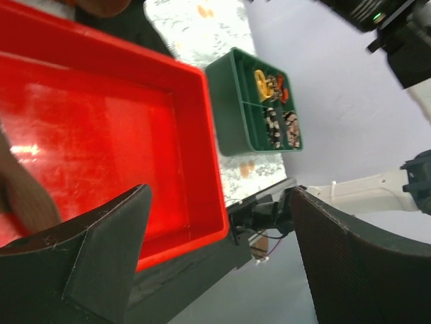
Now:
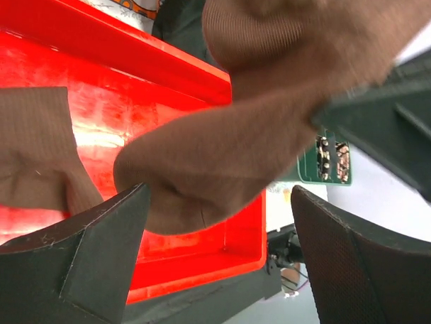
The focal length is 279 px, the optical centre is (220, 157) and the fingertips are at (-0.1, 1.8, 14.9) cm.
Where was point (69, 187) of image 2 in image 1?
[8, 186]
